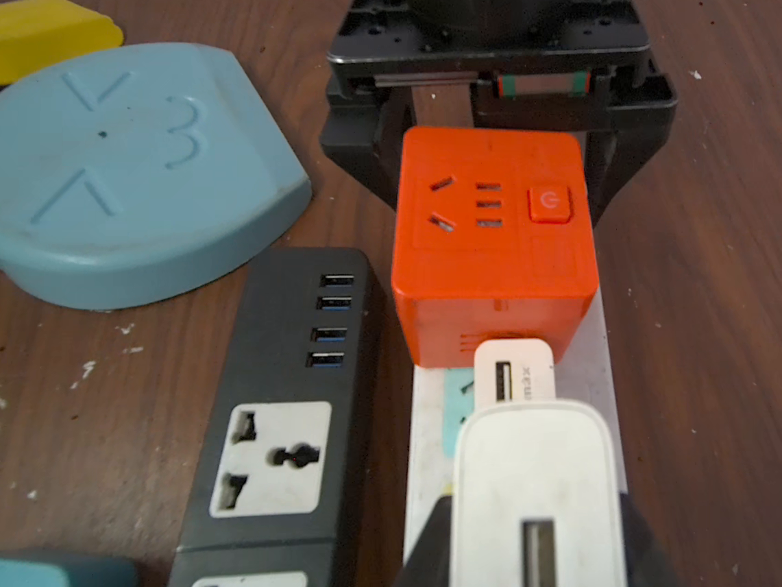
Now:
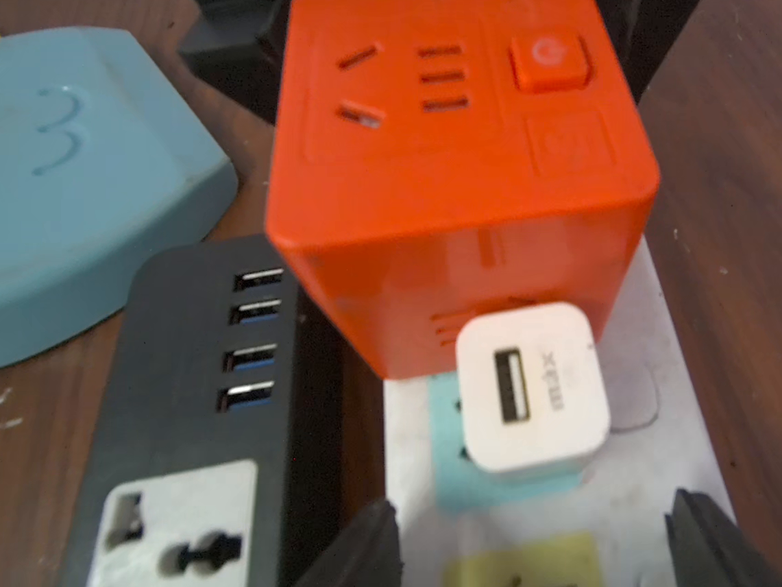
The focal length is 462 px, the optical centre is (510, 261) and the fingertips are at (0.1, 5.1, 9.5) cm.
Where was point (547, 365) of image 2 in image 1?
[525, 374]
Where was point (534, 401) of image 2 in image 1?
[515, 394]
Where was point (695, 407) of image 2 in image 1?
[611, 415]
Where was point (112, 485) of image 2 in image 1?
[235, 404]
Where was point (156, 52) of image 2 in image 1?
[250, 71]
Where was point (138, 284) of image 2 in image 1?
[250, 269]
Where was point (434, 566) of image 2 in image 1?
[436, 488]
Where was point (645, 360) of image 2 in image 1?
[587, 379]
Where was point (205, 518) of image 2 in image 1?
[297, 434]
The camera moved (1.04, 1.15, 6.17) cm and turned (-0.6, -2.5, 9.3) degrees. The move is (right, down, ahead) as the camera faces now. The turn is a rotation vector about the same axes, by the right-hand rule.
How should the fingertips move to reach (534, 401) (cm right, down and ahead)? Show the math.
In image 1: (515, 394)
Lens distortion: small, but non-square pixels can throw off triangulation
Estimated depth: about 7.8 cm
Right of the camera: about 0.4 cm
Down from the camera: about 2.2 cm
From the fingertips = (right, down, depth) - fingertips = (0.4, 2.2, 7.8) - (0.1, 5.1, 9.5) = (0.3, -2.9, -1.7) cm
Between the fingers? no
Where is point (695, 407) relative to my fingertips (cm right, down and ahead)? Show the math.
In image 1: (611, 415)
Lens distortion: small
With the camera's turn undone = (611, 415) rotated by (0.6, 2.5, -9.3) degrees = (655, 391)
Shift in x = 655 - 695 = -40 px
Pixels from centre = 655 - 510 = 145 px
Depth = (focal length * move right - pixels from centre * move ahead) / shift = (462 * 1.04 - 145 * 6.17) / (-40) = (480.48 - 894.65) / (-40) = -414.17 / (-40) = 10.4 cm
Right of the camera: about 4.2 cm
Down from the camera: about 3.1 cm
From the fingertips = (right, down, depth) - fingertips = (4.2, 3.1, 10.4) - (0.1, 5.1, 9.5) = (4.1, -2.0, 0.9) cm
Between the fingers? no
